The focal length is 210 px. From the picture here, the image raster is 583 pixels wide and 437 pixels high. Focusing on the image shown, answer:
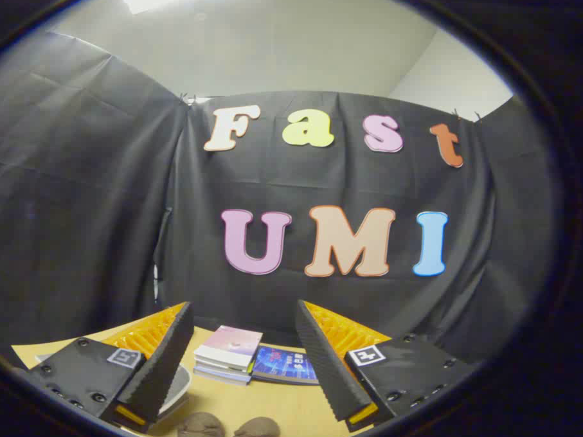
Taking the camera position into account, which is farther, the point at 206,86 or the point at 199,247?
the point at 206,86

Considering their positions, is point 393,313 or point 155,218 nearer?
point 393,313

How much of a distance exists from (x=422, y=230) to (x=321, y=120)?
0.714 metres

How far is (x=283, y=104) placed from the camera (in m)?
0.942

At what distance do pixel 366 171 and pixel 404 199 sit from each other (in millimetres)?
207

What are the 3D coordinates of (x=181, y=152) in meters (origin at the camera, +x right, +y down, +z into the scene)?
(-0.575, -0.417, 0.973)

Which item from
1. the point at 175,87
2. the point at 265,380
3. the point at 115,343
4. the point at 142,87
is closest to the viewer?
the point at 115,343

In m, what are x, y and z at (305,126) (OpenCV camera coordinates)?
(0.084, -0.491, 0.902)

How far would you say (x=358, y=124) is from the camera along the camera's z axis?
0.865 metres

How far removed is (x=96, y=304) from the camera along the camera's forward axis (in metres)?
0.496

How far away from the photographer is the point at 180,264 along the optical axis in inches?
34.71

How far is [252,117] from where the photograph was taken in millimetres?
951

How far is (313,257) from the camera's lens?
2.663 feet

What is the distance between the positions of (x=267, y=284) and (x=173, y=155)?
0.898 m

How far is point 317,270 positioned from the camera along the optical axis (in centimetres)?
80.0

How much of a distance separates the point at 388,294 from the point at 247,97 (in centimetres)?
130.9

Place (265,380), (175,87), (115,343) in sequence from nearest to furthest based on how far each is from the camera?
(115,343) < (265,380) < (175,87)

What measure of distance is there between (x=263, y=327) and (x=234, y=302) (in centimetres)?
18.6

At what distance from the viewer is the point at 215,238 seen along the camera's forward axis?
2.929 feet

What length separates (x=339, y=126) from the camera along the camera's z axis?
2.874 feet

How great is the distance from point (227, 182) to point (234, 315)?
2.308 ft

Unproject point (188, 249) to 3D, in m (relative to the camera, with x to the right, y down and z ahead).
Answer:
(-0.481, 0.170, 0.894)

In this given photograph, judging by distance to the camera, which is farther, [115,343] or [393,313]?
[393,313]
